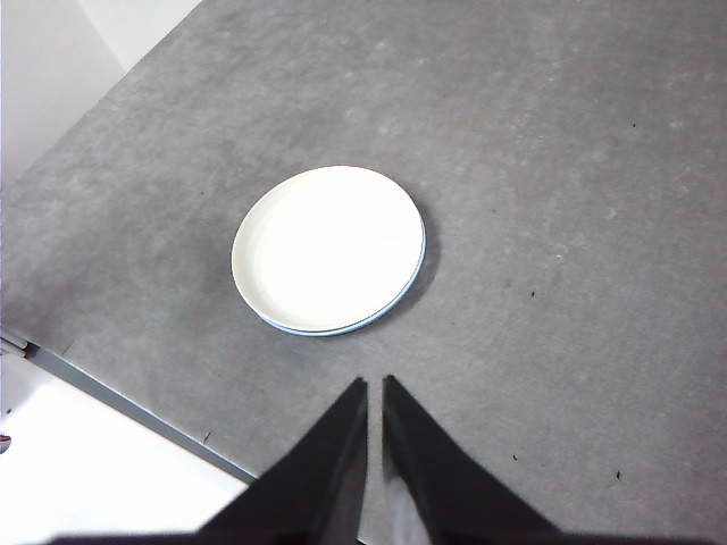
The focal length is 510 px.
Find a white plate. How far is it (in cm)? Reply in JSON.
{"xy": [326, 248], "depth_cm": 55.3}
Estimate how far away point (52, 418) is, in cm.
52.9
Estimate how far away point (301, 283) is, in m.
0.535
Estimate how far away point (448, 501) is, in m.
0.072
